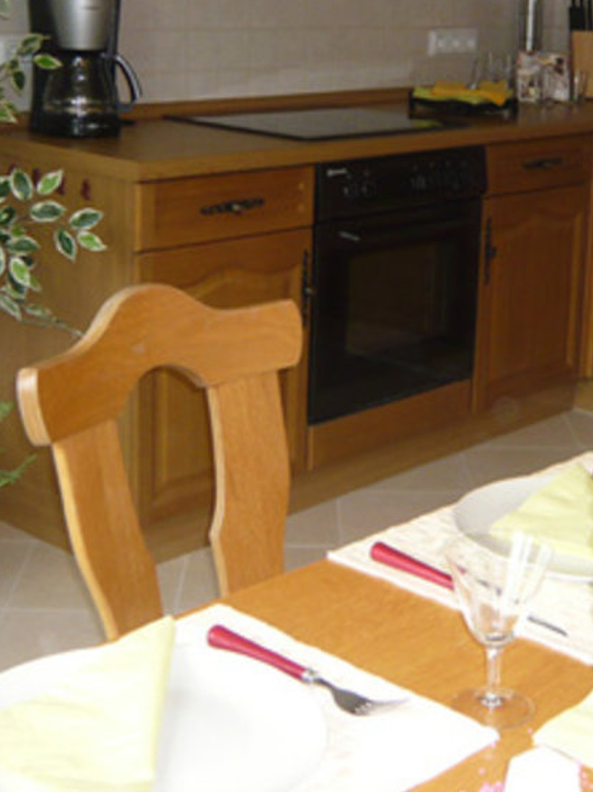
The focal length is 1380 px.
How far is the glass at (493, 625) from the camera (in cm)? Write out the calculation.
Endpoints: (503, 540), (513, 728)
Actual span ≈ 13.5 cm
Span in the image = √((513 - 503)² + (728 - 540)²) = 188 px
Depth = focal length × actual span / span in the image = 1380 × 13.5 / 188 = 99.1 cm
